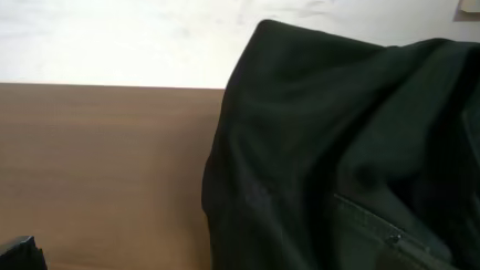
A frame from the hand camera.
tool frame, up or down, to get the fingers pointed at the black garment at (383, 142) down
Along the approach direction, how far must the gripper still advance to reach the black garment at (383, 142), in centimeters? 13.5
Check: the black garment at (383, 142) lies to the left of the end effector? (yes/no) No.
